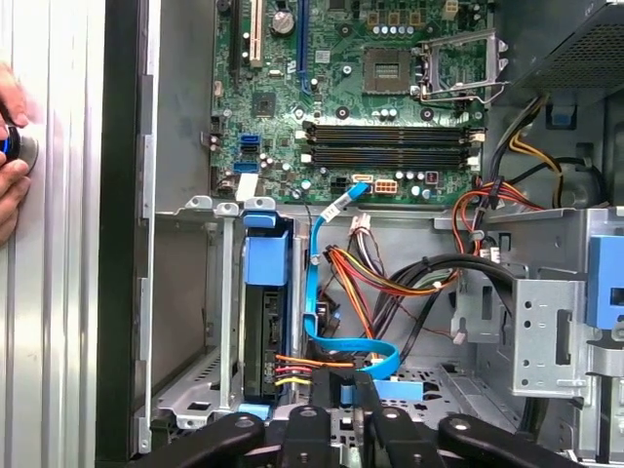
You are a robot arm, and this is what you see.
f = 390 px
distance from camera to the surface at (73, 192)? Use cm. 38.9cm
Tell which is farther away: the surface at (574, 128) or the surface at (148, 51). the surface at (574, 128)
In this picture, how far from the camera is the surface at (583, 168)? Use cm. 34.2cm
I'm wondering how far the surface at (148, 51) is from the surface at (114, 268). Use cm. 11.8cm
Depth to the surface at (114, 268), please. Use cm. 20.2cm
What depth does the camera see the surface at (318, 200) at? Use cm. 35.4cm
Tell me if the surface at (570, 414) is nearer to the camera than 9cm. no
